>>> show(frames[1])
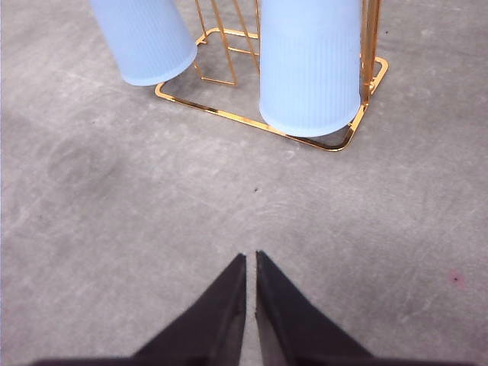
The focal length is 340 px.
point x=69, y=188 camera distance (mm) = 341
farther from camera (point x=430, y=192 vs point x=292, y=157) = point x=292, y=157
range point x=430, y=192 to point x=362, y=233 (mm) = 63
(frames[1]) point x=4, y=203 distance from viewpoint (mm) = 346
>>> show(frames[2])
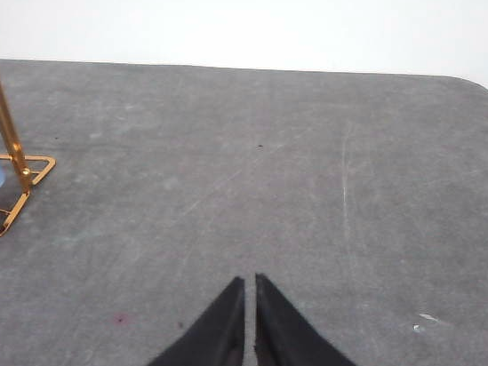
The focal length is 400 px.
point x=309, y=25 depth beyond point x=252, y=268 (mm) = 363
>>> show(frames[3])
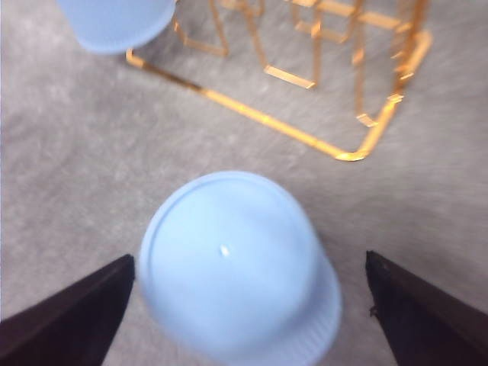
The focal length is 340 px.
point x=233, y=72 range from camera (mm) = 283
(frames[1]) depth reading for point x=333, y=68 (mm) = 234
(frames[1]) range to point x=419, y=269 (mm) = 237
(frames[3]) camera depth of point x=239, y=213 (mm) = 113
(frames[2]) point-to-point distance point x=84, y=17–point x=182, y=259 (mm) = 529
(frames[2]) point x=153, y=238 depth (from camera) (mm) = 313
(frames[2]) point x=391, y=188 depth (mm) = 387
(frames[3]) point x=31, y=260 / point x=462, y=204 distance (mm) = 285
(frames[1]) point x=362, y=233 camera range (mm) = 258
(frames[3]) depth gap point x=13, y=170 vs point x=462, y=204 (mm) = 69
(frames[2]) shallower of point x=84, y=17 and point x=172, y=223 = point x=172, y=223
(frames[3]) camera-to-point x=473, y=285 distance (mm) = 189
